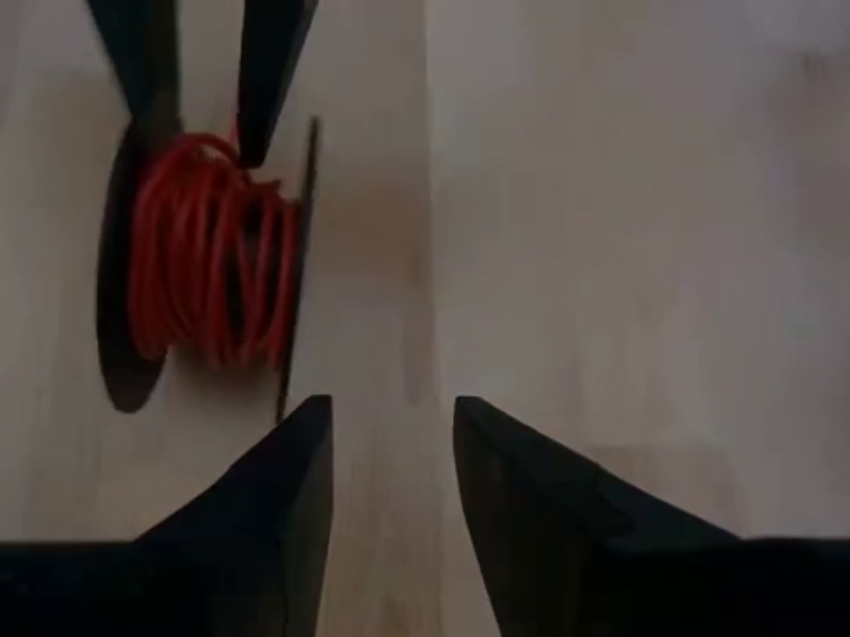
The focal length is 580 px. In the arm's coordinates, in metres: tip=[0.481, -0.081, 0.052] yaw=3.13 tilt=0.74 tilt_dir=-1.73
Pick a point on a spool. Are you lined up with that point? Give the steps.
Spool: at (216, 266)
Where the gripper would land if it went straight down: (359, 458)
Error right in the image ≈ -0.035 m
Error up in the image ≈ 0.029 m
Image right, in the arm's axes = (cos(yaw), sin(yaw)) = (cos(3.13), sin(3.13)) = (-1.000, 0.012)
Image up, in the arm's axes = (-sin(yaw), cos(yaw)) = (-0.012, -1.000)
Move = error right × image right + error up × image up = -0.035 × (-1.000, 0.012) + 0.029 × (-0.012, -1.000) = (0.035, -0.029) m
Goal = tip + move = (0.481, -0.081) + (0.035, -0.029) = (0.516, -0.110) m
Length of the move = √(0.035² + (-0.029)²) = 0.045 m
Lined up (within 0.02 m)? 0.045 ≥ 0.02, so no
